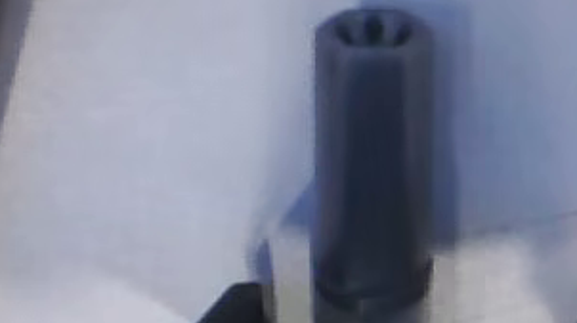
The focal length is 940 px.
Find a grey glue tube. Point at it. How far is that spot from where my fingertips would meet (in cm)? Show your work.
Where the fingertips would meet: at (418, 307), depth ≈ 12.1 cm
Grey glue tube: at (371, 247), depth ≈ 10.1 cm
Ahead = object depth - fingertip depth = 10.1 - 12.1 = -2.0 cm
Right of the fingertips ≈ -0.5 cm
Down from the fingertips ≈ -1.1 cm
Total distance = sqrt(ahead^2 + right^2 + down^2) = sqrt((-2.0)^2 + (-0.5)^2 + (-1.1)^2) = 2.3 cm
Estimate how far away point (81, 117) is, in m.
0.111
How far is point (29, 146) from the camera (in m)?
0.113
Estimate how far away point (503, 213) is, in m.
0.112
